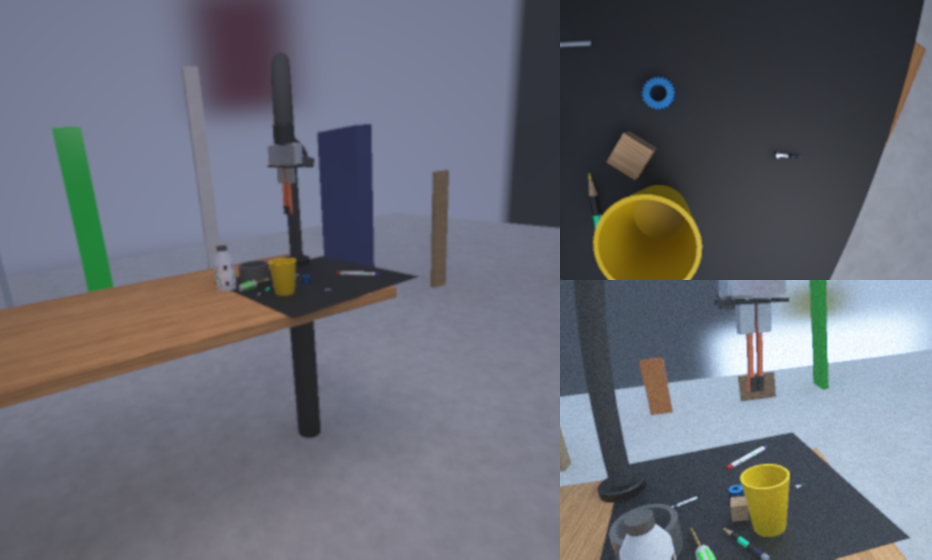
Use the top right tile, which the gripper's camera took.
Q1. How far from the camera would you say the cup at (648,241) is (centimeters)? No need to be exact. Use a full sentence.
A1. From where the picture was taken, the cup at (648,241) is about 30cm away.

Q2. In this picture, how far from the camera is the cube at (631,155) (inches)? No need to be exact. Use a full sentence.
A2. Relative to the camera, the cube at (631,155) sits at a depth of 11in.

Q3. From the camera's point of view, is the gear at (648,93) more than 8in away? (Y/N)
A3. Y

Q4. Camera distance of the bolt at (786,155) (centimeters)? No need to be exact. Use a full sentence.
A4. The bolt at (786,155) appears at a camera distance of 32cm.

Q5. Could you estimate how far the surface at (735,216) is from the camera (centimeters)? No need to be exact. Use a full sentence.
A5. The surface at (735,216) sits 32cm from the camera.

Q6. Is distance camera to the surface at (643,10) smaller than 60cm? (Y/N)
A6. Y

